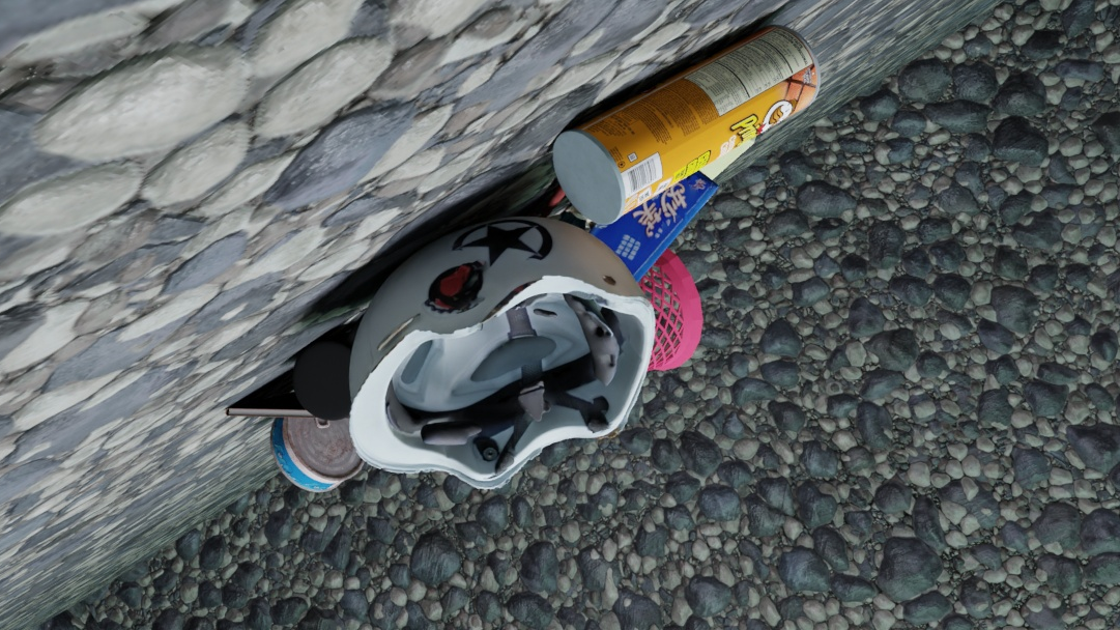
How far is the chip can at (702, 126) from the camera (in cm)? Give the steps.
Opposite edges: (562, 190), (815, 60)
Actual size across the view: about 21.9 cm
Apparent size = sqrt((815 - 562)^2 + (190 - 60)^2) = 284 px
Focal length: about 950 px
Distance = focal length * actual size / apparent size = 950 * 21.9 / 284 = 73.3 cm
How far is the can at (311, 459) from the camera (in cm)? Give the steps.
Opposite edges: (274, 457), (361, 458)
Actual size across the view: about 11.9 cm
Apparent size = sqrt((361 - 274)^2 + (458 - 457)^2) = 87 px
Distance = focal length * actual size / apparent size = 950 * 11.9 / 87 = 129.9 cm
